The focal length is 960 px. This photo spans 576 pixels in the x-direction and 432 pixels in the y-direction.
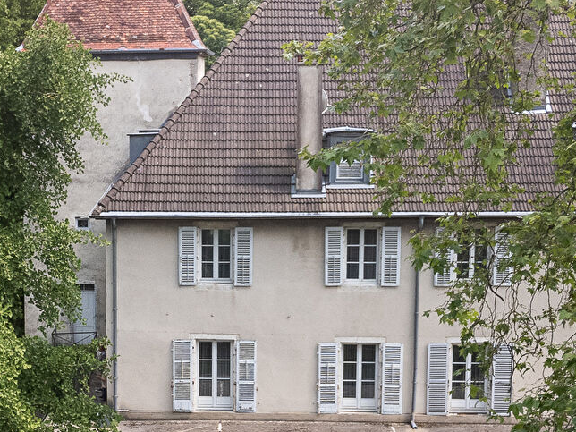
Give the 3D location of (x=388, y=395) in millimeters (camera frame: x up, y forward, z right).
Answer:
(-3632, 19019, 2030)

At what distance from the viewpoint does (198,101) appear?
20.6 meters

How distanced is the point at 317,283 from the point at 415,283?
1964 mm

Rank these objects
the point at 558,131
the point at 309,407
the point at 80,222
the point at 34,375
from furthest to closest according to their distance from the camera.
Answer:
the point at 80,222, the point at 309,407, the point at 34,375, the point at 558,131

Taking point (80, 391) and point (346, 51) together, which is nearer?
point (346, 51)

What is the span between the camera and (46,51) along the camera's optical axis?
1202 cm

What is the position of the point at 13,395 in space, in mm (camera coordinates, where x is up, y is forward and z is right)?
(-1859, 10047, -2799)

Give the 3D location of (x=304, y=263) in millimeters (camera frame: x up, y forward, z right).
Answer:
(-959, 19258, 345)

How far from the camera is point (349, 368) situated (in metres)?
19.3

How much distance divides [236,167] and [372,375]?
198 inches

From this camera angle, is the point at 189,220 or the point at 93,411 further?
the point at 189,220

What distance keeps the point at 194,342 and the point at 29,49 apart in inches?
346

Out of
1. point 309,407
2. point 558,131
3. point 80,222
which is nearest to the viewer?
point 558,131

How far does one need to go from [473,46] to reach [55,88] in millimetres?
5450

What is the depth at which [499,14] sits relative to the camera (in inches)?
366

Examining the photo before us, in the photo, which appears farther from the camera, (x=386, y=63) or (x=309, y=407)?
(x=309, y=407)

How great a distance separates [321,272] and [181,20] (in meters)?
7.74

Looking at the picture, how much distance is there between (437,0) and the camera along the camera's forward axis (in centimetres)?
910

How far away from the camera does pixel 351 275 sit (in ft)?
63.2

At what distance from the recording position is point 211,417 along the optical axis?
19.4 m

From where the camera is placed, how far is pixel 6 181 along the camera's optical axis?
12.3m

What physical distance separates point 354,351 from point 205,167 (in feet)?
15.7

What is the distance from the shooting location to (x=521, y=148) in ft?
64.4
